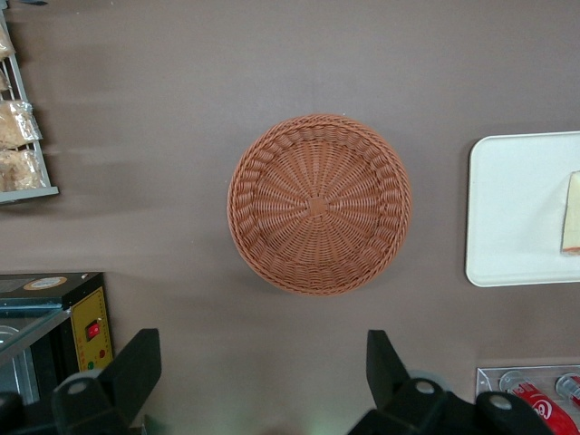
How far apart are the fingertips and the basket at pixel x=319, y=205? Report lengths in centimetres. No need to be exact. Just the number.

45

